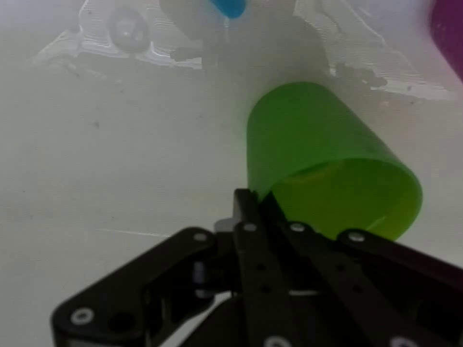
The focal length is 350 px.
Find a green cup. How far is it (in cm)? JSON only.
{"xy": [304, 130], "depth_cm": 16.3}
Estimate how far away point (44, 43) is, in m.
0.194
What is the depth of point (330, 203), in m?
0.204
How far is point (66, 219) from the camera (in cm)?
28.8
